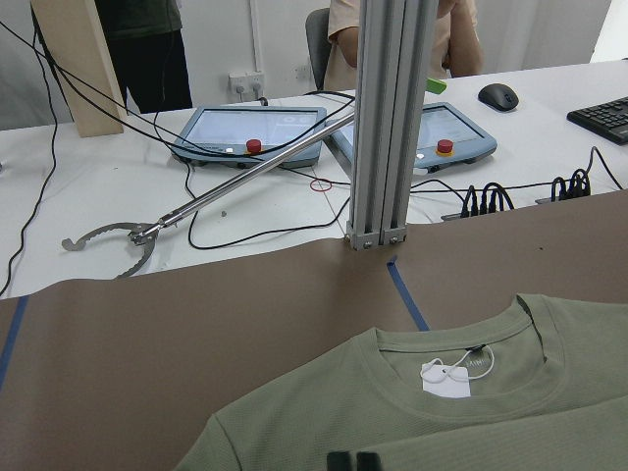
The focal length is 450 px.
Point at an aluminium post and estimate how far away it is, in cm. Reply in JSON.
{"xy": [389, 119], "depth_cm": 43.9}
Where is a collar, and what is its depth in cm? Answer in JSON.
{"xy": [463, 340], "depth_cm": 43.8}
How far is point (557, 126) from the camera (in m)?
1.014
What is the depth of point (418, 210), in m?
0.779
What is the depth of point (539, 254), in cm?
53.2
